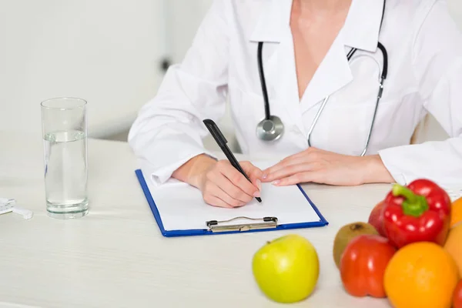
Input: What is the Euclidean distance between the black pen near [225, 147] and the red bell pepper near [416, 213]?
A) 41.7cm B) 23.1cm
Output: A
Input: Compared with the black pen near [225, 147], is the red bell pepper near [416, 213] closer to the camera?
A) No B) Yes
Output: B
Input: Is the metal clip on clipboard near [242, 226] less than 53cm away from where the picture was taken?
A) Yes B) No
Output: B
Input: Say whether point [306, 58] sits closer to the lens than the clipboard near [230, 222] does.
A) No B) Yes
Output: A
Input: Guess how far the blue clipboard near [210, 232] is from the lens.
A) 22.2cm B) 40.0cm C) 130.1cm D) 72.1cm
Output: C
